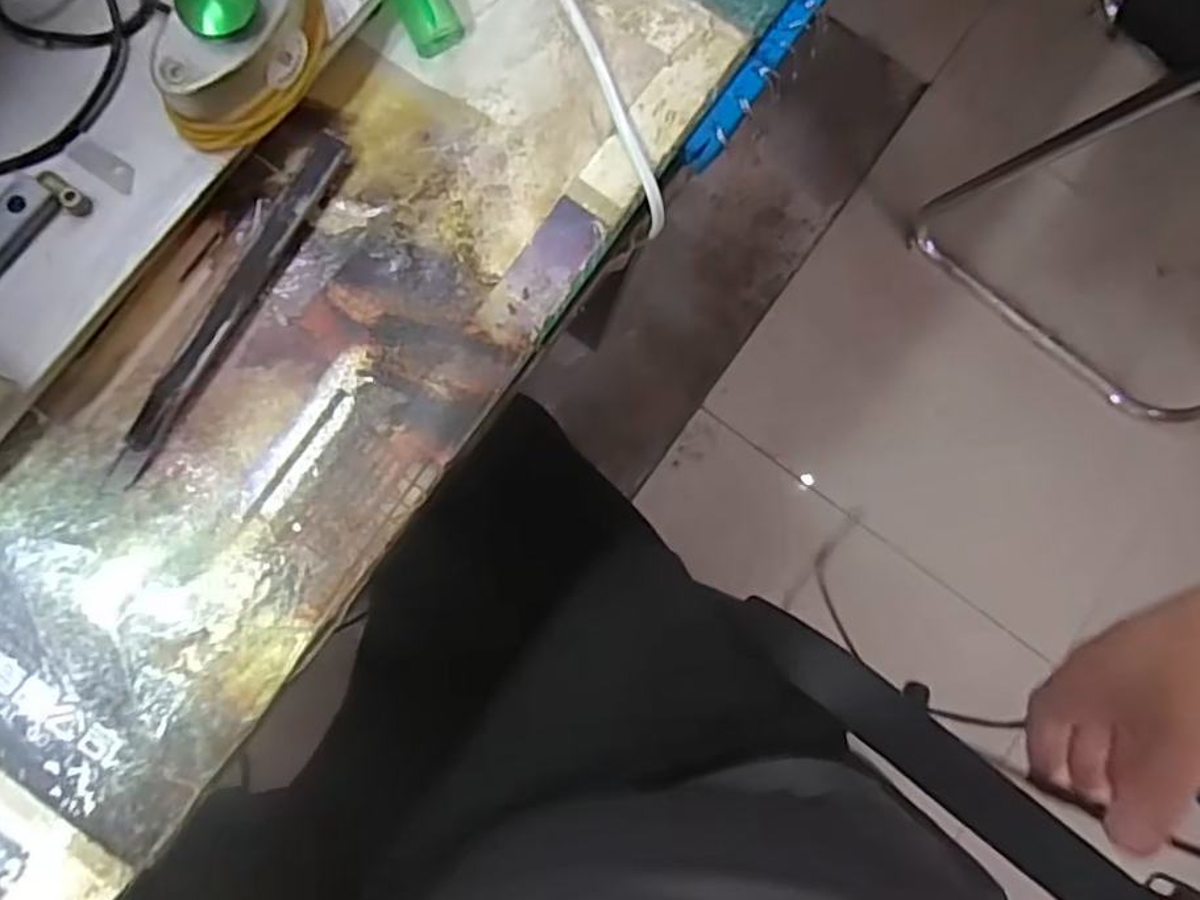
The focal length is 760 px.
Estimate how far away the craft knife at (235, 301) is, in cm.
26.1
